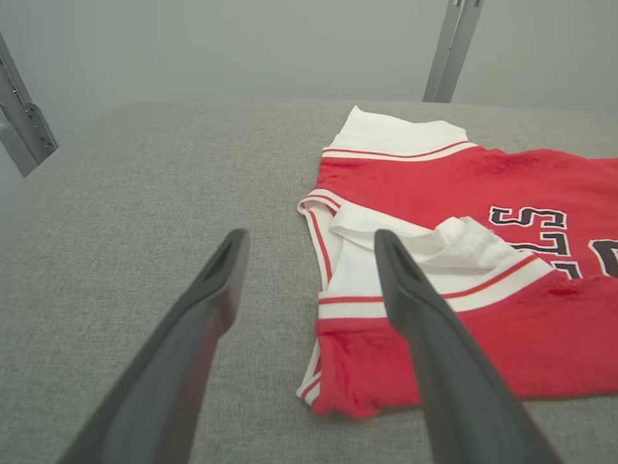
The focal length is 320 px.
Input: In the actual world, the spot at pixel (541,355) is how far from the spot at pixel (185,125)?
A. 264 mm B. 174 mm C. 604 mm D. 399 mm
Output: D. 399 mm
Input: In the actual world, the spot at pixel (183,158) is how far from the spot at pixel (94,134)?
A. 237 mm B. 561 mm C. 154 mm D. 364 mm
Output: C. 154 mm
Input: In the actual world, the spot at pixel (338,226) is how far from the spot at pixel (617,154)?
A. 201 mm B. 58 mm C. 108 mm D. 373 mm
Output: D. 373 mm
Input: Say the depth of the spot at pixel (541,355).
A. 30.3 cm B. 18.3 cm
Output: B. 18.3 cm
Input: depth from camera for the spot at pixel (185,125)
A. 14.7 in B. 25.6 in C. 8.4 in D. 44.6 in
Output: A. 14.7 in
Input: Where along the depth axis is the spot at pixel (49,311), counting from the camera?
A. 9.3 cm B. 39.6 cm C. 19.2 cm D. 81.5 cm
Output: C. 19.2 cm
